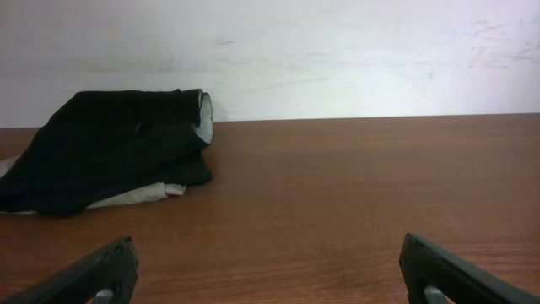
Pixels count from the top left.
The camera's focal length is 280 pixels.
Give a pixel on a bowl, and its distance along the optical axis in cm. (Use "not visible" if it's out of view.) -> not visible
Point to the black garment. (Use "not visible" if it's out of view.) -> (118, 148)
